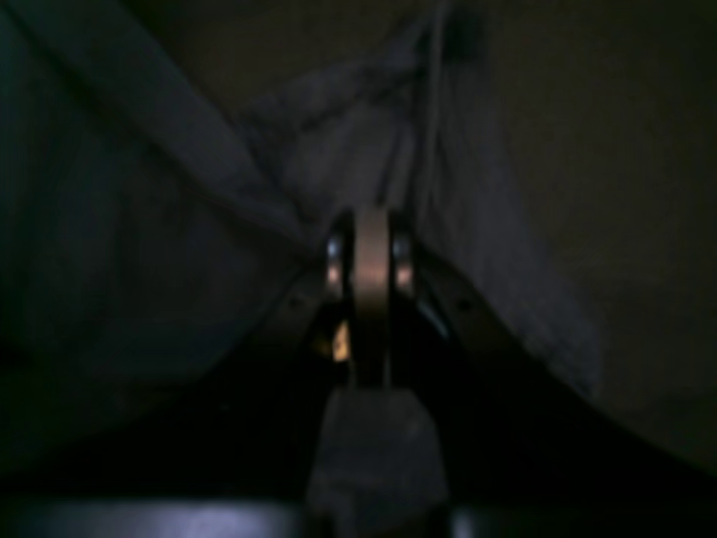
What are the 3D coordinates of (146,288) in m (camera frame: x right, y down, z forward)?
(-0.099, 0.009, 0.196)

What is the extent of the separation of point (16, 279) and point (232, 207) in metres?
0.107

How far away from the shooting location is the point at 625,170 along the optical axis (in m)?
0.186

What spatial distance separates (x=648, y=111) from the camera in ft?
0.601

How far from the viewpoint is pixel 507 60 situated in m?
0.183

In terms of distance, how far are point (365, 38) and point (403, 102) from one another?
0.033 m

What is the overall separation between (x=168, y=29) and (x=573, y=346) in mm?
240

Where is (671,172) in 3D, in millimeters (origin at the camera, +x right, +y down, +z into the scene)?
(148, -45, 185)

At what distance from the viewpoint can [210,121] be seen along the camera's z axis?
19.0cm

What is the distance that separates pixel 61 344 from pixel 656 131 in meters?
0.298

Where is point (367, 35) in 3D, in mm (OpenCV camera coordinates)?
(4, -105, 184)

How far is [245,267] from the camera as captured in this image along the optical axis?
194 mm

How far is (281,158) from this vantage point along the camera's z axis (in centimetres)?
19.3

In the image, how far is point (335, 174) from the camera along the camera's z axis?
0.631 feet

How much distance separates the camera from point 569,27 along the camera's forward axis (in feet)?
0.591

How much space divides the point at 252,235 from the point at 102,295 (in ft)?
0.250

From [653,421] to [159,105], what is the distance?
28.2 cm

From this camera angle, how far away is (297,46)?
0.186 metres
